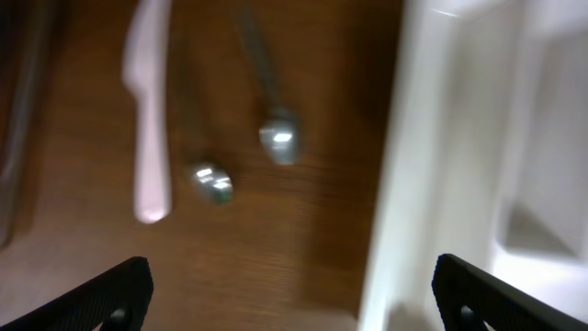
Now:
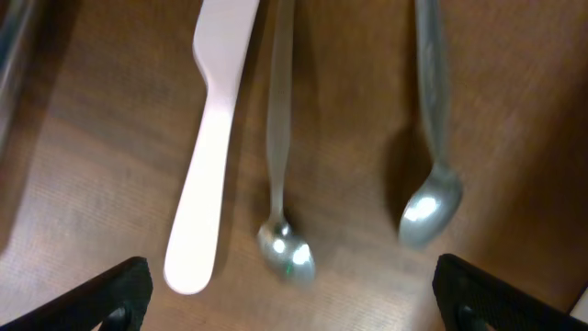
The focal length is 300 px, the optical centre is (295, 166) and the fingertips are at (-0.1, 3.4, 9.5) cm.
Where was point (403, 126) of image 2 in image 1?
[257, 96]
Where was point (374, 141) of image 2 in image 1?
[243, 107]
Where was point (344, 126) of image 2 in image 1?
[224, 103]
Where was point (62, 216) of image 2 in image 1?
[66, 197]
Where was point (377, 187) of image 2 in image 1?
[254, 133]
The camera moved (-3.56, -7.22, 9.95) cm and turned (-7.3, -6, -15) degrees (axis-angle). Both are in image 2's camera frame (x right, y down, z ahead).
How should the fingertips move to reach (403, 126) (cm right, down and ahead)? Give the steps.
Match in image 1: (257, 96)
Lens distortion: small
With the camera's turn undone = (257, 96) rotated by (7.3, 6, 15) degrees = (313, 51)
Disparity in x = 313 - 403 = -90 px
Pixels from centre = 313 - 295 = 18 px
Depth = (focal length * move right - pixels from centre * move ahead) / disparity = (300 * (-3.56) - 18 * 9.95) / (-90) = (-1068 - 179.1) / (-90) = -1247.1 / (-90) = 13.9 cm
Right of the camera = (x - centre x) * depth / focal length = (403 - 295) * 13.9 / 300 = 5.0 cm
Down from the camera = (y - centre y) * depth / focal length = (126 - 166) * 13.9 / 300 = -1.9 cm
Offset = (right, down, depth) - fingertips = (5.0, -1.9, 13.9) - (-0.1, 3.4, 9.5) = (5.1, -5.3, 4.4) cm
If I closed now, would that point be between the fingertips? no
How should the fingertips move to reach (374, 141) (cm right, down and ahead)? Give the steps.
Match in image 1: (243, 107)
Lens distortion: small
With the camera's turn undone = (243, 107) rotated by (7.3, 6, 15) degrees = (296, 59)
Disparity in y = 59 - 141 = -82 px
Pixels from centre = 59 - 166 = -107 px
Depth = (focal length * move down - pixels from centre * move ahead) / disparity = (300 * (-7.22) - (-107) * 9.95) / (-82) = (-2166 - (-1064.65)) / (-82) = -1101.35 / (-82) = 13.4 cm
Right of the camera = (x - centre x) * depth / focal length = (374 - 295) * 13.4 / 300 = 3.5 cm
Down from the camera = (y - centre y) * depth / focal length = (141 - 166) * 13.4 / 300 = -1.1 cm
Offset = (right, down, depth) - fingertips = (3.5, -1.1, 13.4) - (-0.1, 3.4, 9.5) = (3.6, -4.5, 3.9) cm
If I closed now, would that point be between the fingertips? no
